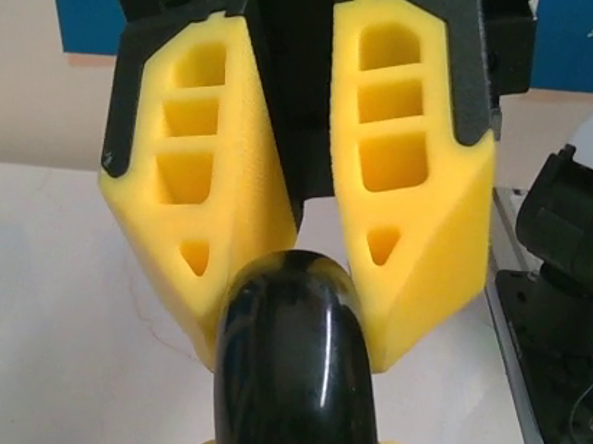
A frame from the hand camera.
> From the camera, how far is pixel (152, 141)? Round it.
Somewhere near 10 cm.
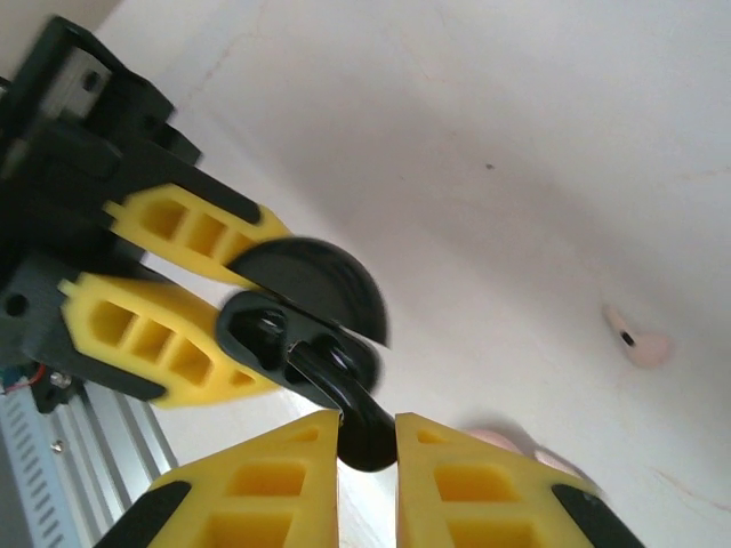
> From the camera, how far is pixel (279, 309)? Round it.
Somewhere near 12 cm.
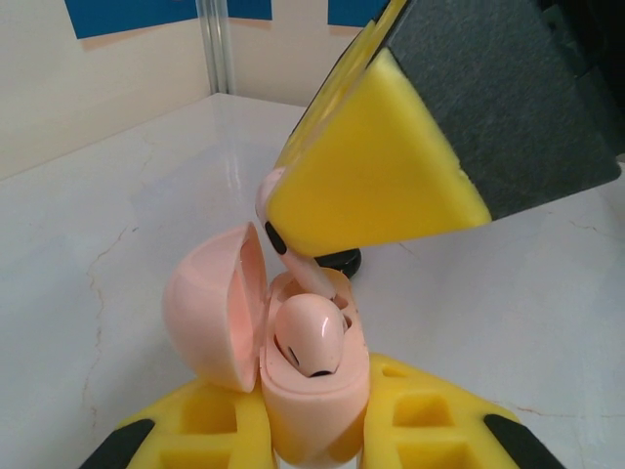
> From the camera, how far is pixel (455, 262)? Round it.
Somewhere near 34 cm.
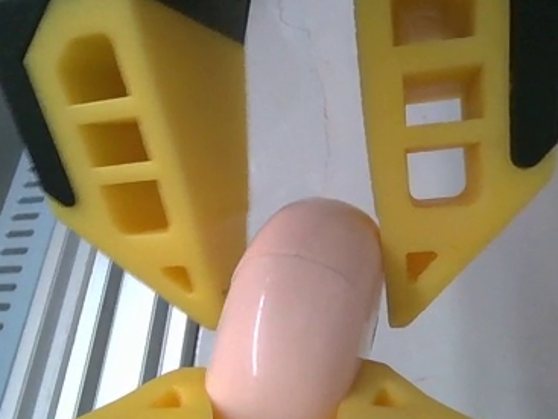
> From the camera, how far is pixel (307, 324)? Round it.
Somewhere near 8 cm.
